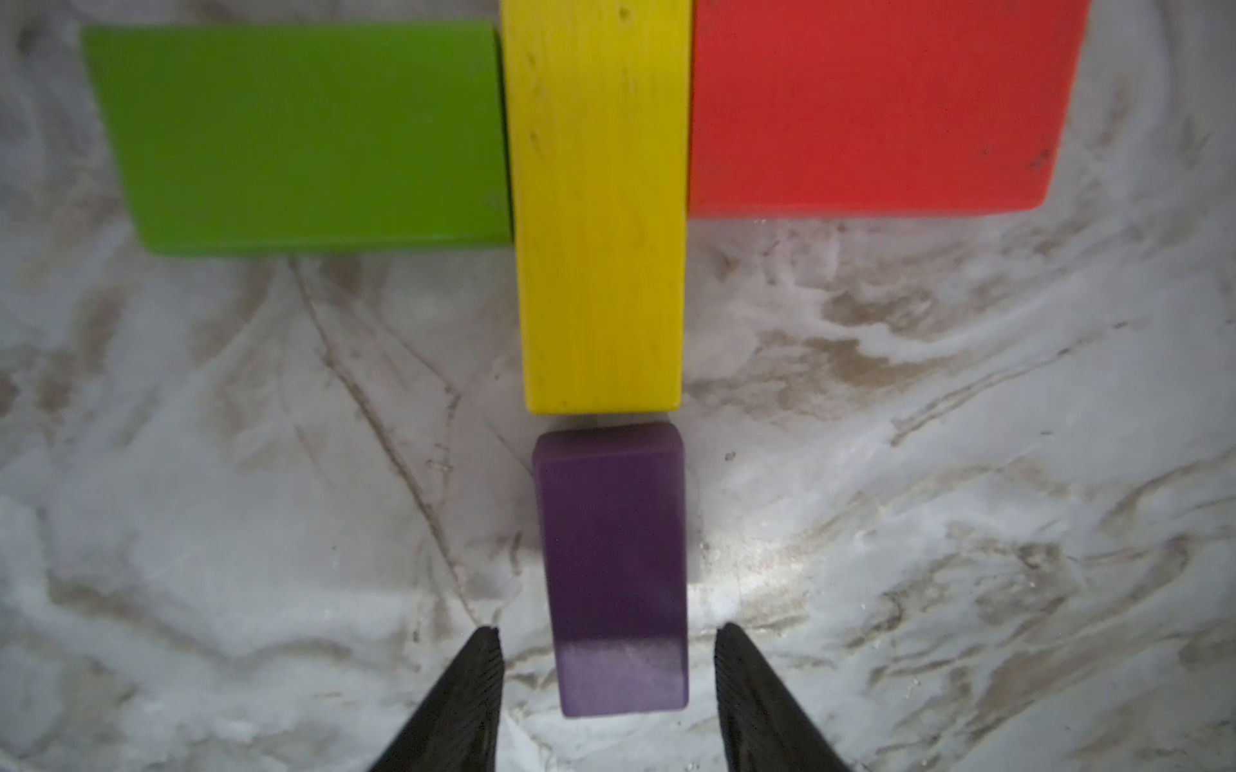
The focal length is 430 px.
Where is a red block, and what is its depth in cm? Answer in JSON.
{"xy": [868, 108], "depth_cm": 6.8}
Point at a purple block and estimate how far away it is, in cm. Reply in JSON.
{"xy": [613, 567], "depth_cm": 8.8}
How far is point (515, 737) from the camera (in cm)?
11.9
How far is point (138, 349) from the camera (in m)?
0.088
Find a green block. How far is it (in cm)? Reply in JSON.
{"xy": [302, 137], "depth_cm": 6.7}
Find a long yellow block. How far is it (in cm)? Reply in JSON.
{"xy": [600, 201], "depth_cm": 7.0}
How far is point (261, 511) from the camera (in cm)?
9.9
